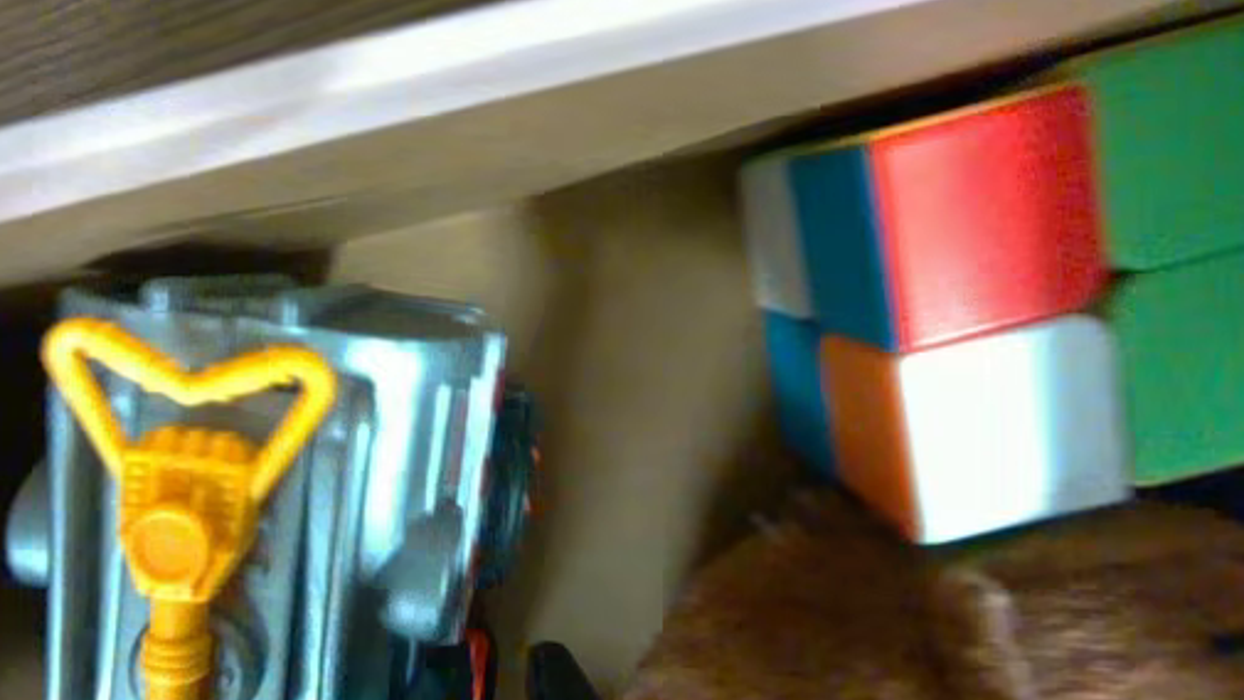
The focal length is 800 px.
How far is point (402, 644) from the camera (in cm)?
9.1
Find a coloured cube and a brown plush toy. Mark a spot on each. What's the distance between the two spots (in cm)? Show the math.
Coloured cube: at (979, 422), depth ≈ 9.1 cm
Brown plush toy: at (1028, 693), depth ≈ 8.5 cm
Offset in the image plane ≈ 2.9 cm
Depth offset = 9.1 − 8.5 = 0.6 cm
Total distance = √(offset in the image plane² + depth offset²) = √(2.9² + 0.6²) = 3.0 cm
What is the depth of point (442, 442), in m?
0.090
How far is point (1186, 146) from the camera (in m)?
0.085
